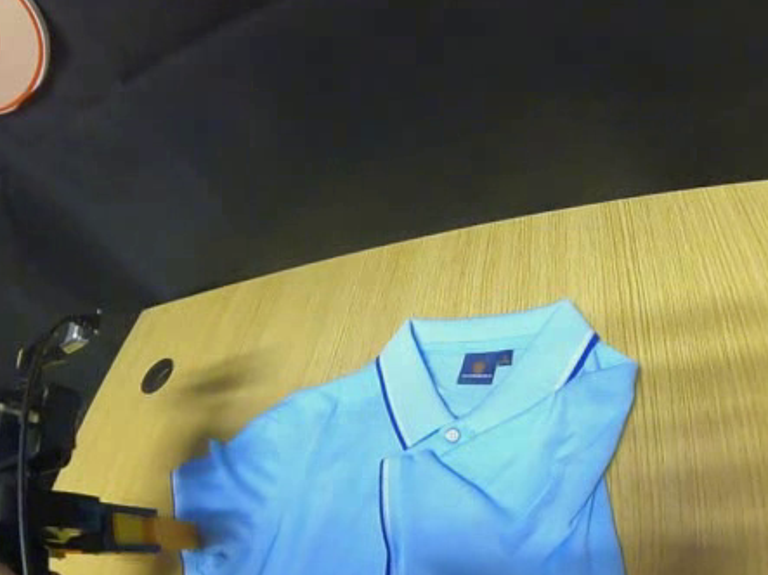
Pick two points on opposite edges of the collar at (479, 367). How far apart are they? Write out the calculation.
Actual size: about 16.7 cm
Endpoints: (384, 389), (595, 342)
Size in the image = sqrt((595 - 384)^2 + (389 - 342)^2) = 216 px
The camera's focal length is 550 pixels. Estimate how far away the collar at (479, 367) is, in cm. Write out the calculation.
Depth = focal length * actual size / size in the image = 550 * 16.7 / 216 = 42.5 cm
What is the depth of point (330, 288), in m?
0.567
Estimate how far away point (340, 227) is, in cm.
53.9
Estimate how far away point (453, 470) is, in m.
0.365
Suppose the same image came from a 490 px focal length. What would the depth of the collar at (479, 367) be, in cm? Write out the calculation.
Depth = focal length * actual size / size in the image = 490 * 16.7 / 216 = 37.9 cm
